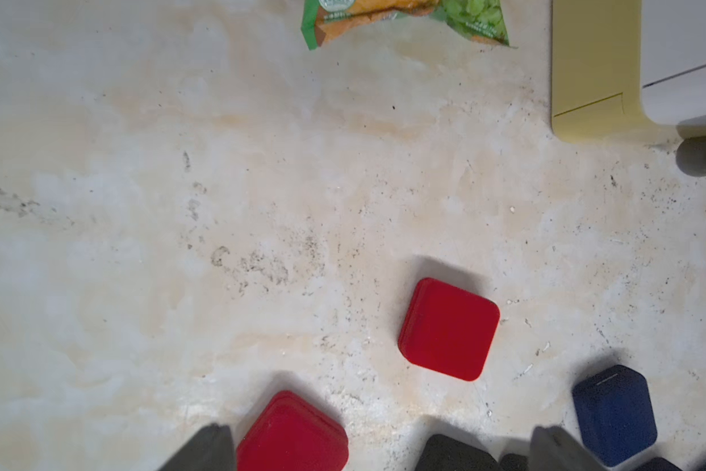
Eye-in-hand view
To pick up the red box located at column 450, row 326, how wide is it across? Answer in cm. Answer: Roughly 6 centimeters
